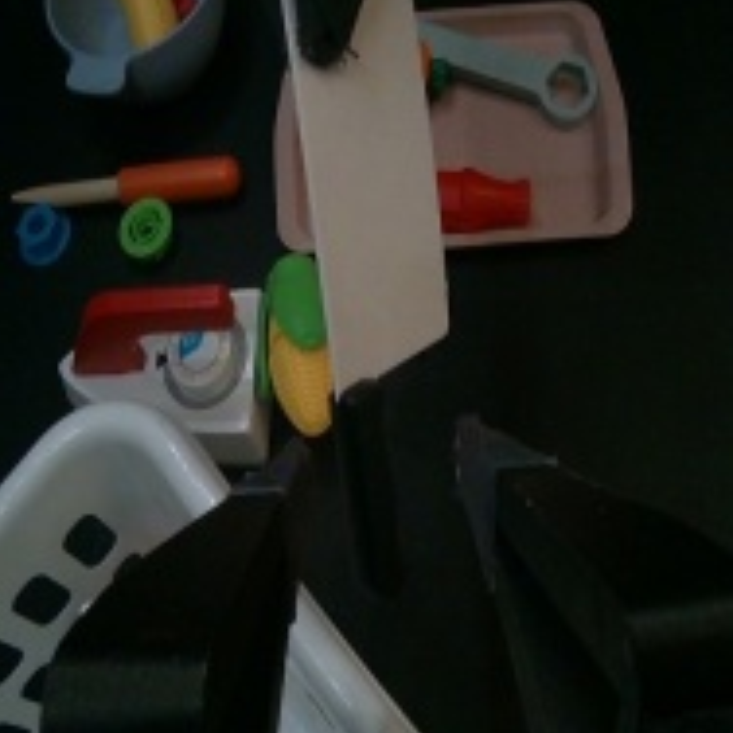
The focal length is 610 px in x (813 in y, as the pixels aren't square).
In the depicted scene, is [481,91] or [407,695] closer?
[407,695]

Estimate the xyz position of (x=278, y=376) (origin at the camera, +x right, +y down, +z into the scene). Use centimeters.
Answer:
(-4.8, 0.4, 33.4)

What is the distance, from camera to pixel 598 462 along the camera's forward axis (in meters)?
0.339

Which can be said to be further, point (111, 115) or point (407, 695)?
point (111, 115)

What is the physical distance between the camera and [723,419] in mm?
340

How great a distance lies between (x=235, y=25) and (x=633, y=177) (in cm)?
30.5

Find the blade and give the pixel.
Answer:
[372,192]

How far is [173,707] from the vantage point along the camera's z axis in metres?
0.069

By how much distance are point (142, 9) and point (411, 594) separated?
1.153 ft

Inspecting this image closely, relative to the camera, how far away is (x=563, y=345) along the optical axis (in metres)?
0.363

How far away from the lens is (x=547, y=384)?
357 millimetres

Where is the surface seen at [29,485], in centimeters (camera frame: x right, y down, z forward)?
(-12.4, 3.3, 22.5)

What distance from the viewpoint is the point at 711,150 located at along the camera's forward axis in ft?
1.302

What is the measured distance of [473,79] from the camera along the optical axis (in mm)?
428

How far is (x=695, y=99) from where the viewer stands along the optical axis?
0.411 meters

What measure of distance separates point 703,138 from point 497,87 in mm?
139

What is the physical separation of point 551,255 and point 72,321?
311 millimetres
